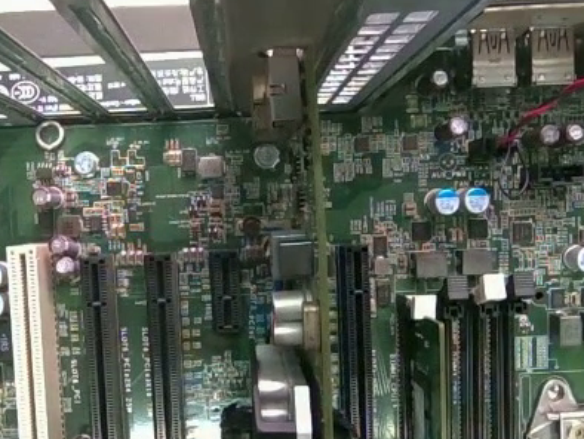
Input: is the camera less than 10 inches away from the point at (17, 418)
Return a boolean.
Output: true
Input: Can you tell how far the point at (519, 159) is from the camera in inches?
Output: 7.7
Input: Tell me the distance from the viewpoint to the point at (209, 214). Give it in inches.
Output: 7.4
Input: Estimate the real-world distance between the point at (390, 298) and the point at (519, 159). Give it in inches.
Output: 2.4
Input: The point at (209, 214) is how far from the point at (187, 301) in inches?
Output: 1.2
